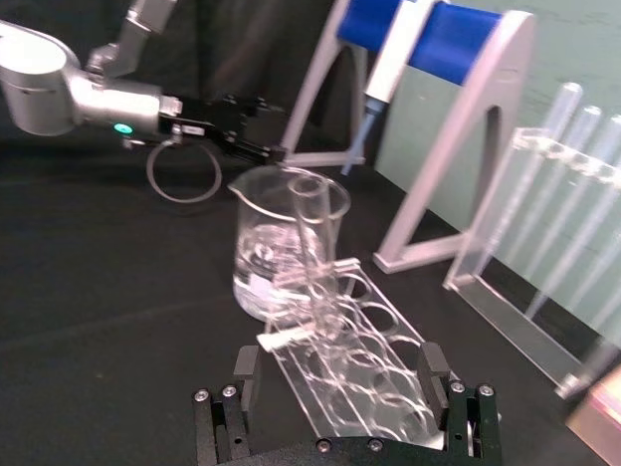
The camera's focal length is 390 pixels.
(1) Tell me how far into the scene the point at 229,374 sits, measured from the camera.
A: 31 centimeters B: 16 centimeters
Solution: A
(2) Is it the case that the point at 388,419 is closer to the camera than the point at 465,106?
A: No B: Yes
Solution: B
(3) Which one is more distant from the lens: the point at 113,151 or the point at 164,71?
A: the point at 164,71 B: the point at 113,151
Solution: A
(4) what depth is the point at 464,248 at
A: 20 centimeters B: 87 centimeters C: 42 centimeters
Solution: C
